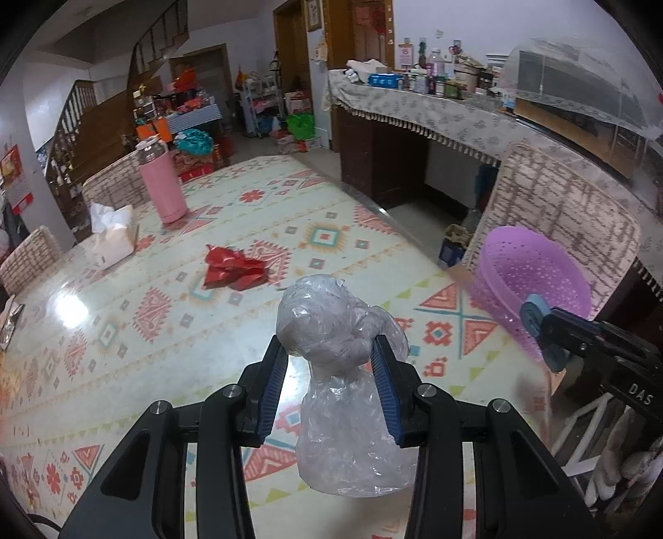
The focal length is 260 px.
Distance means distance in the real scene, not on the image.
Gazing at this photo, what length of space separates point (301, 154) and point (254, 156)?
0.600m

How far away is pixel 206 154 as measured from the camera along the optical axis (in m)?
2.071

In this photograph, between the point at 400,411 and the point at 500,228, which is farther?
the point at 500,228

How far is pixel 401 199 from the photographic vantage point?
1.775m

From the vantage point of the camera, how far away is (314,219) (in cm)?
40.7

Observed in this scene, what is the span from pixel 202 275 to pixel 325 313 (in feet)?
0.973

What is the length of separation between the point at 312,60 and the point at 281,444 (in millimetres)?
3160

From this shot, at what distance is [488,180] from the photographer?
1057 mm

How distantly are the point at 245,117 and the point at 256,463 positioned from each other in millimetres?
4280

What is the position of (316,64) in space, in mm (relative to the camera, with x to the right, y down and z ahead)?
(-151, -2304, 2058)

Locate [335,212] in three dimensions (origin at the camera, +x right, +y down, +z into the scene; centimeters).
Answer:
(0.8, -10.5, 41.6)

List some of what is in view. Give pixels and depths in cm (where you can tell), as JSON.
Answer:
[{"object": "red wrapper", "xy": [234, 268], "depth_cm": 31.2}, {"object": "crumpled clear plastic bag", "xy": [348, 373]}, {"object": "roll", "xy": [535, 315], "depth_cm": 13.6}, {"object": "tissue box", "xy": [116, 236], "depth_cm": 35.5}, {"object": "table", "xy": [124, 332], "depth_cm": 26.9}, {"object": "pink bottle", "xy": [162, 187], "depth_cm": 39.6}]

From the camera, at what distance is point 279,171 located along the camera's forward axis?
565 mm

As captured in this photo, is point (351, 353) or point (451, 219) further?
point (451, 219)

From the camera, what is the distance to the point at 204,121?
84.85 inches

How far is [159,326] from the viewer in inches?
10.84

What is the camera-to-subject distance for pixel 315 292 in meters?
0.108

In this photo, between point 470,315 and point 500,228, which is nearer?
point 470,315
